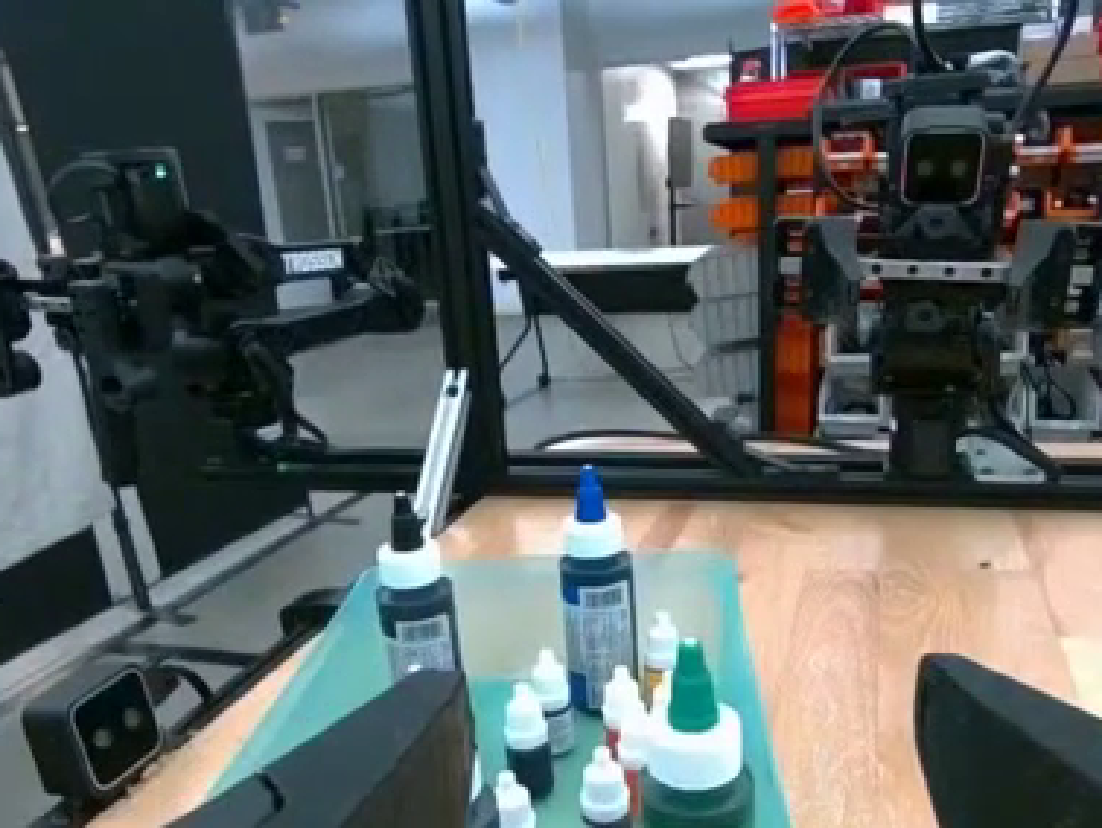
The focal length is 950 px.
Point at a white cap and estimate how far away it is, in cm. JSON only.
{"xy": [607, 791], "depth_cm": 35.3}
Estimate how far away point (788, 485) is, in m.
0.737
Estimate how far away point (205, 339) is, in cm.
78.7
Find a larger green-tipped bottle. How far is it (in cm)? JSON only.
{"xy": [698, 791], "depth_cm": 26.0}
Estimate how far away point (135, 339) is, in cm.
74.8
